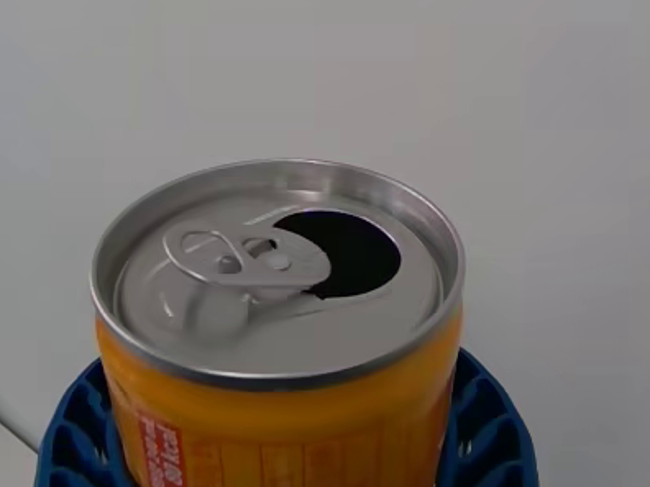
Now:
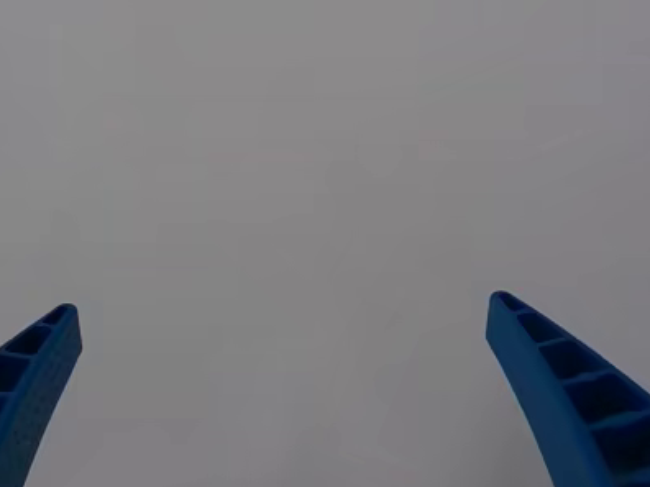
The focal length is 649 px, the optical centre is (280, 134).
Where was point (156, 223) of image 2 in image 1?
[159, 155]
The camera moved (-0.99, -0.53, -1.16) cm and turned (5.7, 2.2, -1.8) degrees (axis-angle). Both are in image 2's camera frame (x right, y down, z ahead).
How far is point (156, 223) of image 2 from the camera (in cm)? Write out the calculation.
In image 1: (159, 155)
Lens distortion: small
Without the rotation = (159, 155) rotated by (-5.7, -2.2, 1.8) degrees = (130, 216)
Parallax in x = 130 − 156 = -26 px
Pixels from centre = 130 − 280 = -150 px
Depth = (focal length × move right − pixels from centre × move ahead) / parallax = (649 × (-0.99) − (-150) × (-1.16)) / (-26) = (-642.51 − 174) / (-26) = -816.51 / (-26) = 31.4 cm
